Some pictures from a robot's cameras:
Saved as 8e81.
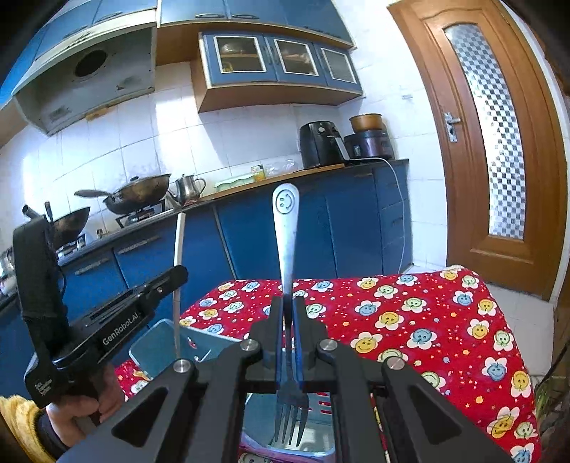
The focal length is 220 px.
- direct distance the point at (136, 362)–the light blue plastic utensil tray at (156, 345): 0.039 m
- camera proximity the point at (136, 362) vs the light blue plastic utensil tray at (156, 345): The point at (136, 362)
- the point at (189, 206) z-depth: 0.652 m
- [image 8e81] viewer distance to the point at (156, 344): 0.180 m
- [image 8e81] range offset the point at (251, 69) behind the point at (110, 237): 0.308 m
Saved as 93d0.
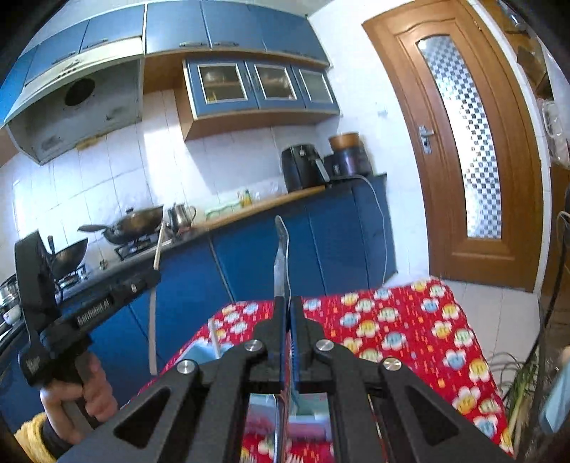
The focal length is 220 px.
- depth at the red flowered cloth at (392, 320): 0.347 m
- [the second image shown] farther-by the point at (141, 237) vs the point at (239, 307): 0.250 m
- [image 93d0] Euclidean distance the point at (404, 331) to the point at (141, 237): 0.995 m
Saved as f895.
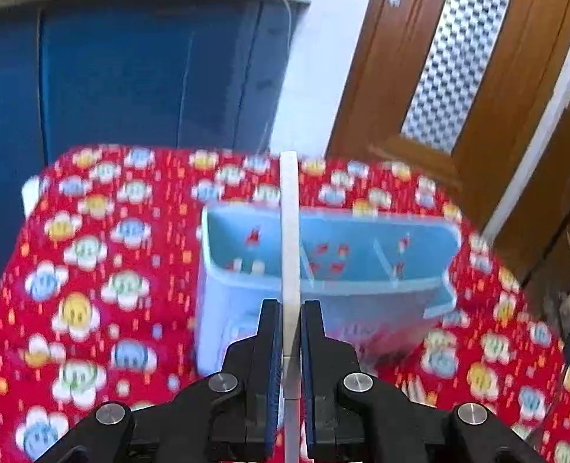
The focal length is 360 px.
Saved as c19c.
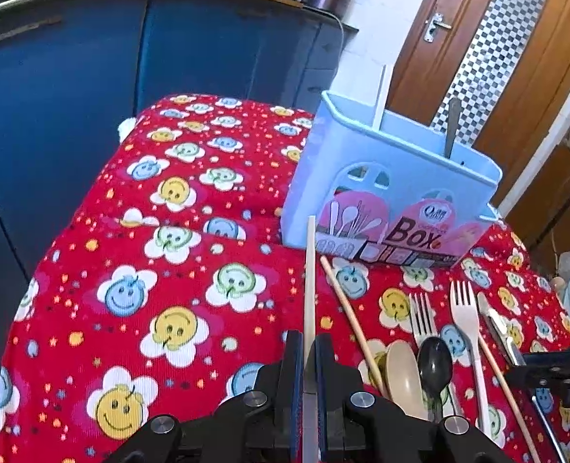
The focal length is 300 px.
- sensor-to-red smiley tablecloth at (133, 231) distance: 0.203 m
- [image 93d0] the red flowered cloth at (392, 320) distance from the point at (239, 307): 0.384 m
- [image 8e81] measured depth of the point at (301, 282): 0.443 m
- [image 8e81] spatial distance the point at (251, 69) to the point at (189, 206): 0.801 m
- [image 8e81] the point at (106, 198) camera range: 0.630 m
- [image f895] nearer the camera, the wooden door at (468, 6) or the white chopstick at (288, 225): The white chopstick
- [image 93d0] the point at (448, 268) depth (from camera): 1.185 m
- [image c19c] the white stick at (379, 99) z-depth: 0.209 m
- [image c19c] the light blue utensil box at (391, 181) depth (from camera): 0.193 m
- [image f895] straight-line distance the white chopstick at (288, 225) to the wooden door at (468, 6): 1.541 m
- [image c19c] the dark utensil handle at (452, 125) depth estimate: 0.227 m
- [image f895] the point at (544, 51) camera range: 1.085 m
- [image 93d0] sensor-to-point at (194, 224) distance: 1.184 m
